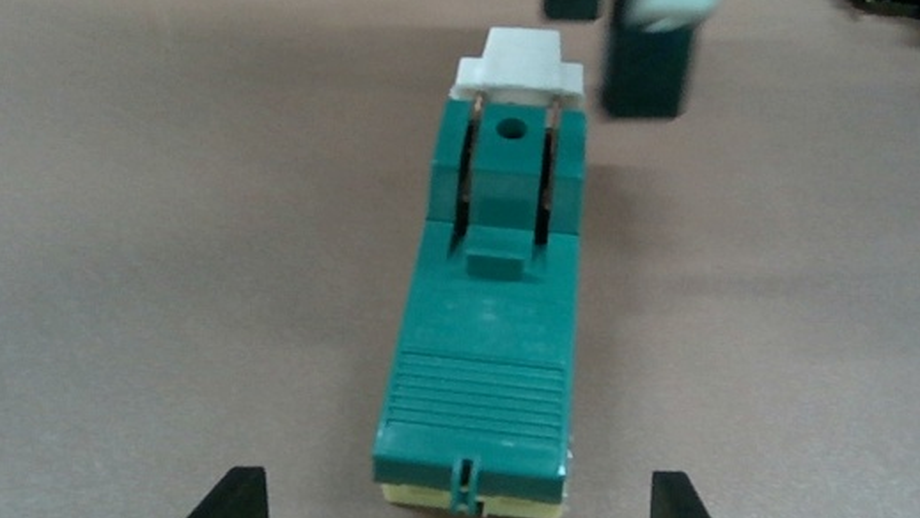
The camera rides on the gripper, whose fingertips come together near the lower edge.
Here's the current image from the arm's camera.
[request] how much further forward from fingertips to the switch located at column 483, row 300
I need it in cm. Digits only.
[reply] 1.4
